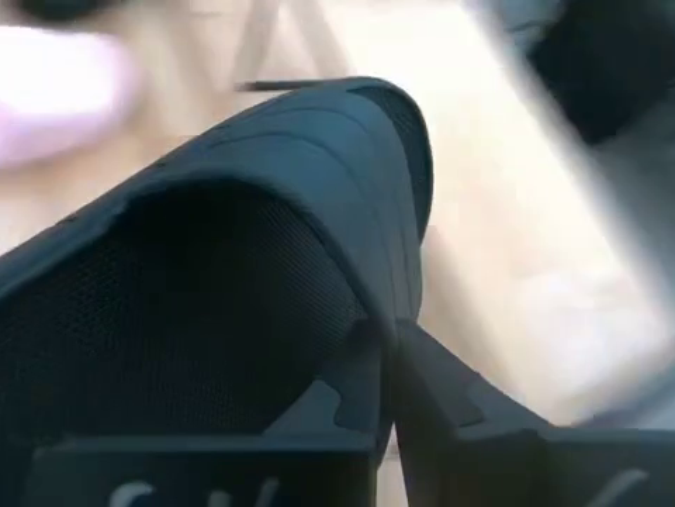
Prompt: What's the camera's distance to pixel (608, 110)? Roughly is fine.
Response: 210 cm.

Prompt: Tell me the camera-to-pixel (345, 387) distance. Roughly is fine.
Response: 7 cm.

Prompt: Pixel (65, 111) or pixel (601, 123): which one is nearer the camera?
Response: Pixel (65, 111).

